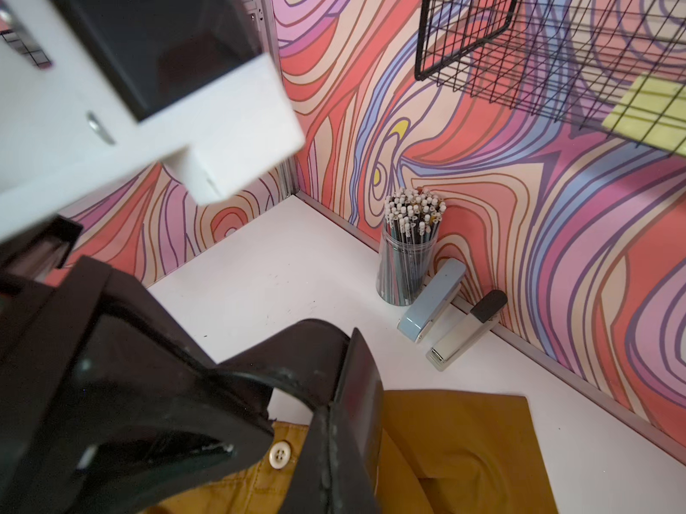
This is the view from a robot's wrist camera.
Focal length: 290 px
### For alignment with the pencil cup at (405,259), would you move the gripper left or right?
right

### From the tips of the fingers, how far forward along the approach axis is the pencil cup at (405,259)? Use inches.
about 13.2 in

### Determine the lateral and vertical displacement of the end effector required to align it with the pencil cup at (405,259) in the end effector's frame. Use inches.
right 4.3 in, then down 4.5 in

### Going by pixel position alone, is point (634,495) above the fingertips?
no

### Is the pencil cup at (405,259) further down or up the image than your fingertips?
up

